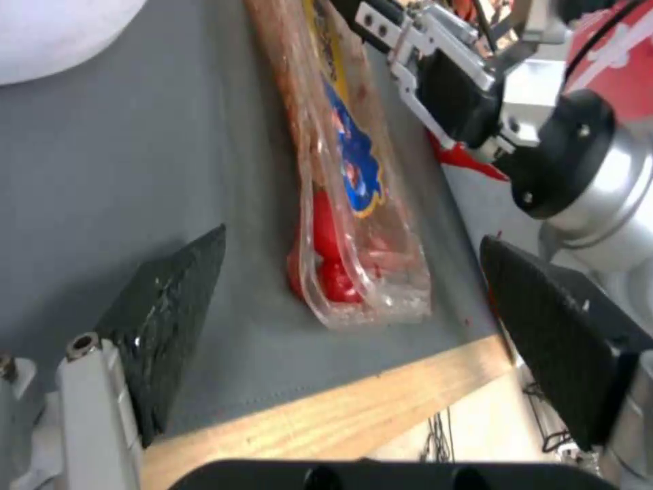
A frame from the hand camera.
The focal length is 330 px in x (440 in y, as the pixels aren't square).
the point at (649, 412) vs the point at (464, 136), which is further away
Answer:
The point at (464, 136).
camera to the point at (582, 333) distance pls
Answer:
About 0.079 m.
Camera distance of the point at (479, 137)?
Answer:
About 0.192 m.
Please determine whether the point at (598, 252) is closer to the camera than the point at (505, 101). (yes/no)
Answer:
No.
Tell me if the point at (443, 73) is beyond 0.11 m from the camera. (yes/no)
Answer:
Yes.
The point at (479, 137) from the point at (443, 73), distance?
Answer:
About 0.036 m.
